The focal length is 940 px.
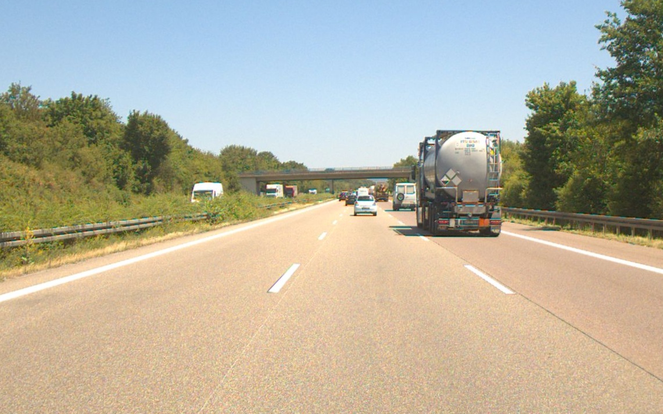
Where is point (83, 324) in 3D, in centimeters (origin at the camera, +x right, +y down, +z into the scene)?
(-292, 133, 1127)

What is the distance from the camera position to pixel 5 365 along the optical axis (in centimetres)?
850

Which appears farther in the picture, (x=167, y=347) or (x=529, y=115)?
(x=529, y=115)

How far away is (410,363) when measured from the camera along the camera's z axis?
862 cm

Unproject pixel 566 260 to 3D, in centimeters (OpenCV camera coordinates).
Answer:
(554, 121, 2197)

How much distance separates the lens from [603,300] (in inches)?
540

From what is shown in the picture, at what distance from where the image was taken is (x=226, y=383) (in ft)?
25.2

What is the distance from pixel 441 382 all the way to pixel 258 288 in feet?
26.1

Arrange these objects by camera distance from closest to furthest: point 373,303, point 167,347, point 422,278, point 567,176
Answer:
1. point 167,347
2. point 373,303
3. point 422,278
4. point 567,176

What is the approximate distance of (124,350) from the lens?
933cm

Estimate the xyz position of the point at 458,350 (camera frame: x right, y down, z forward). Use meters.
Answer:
(1.26, 1.35, 9.24)

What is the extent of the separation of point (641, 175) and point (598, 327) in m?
36.4

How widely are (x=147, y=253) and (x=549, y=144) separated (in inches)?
1616

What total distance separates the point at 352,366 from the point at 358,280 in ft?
28.4

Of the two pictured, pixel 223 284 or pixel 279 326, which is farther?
pixel 223 284

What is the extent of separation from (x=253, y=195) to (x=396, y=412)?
63533 millimetres

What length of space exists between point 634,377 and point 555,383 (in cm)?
74

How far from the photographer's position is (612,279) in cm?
1713

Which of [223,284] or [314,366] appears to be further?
[223,284]

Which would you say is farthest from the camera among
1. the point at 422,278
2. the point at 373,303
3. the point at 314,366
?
the point at 422,278

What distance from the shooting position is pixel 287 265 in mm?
19976

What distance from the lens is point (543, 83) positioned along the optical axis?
64.0m

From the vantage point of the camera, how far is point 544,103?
62168mm
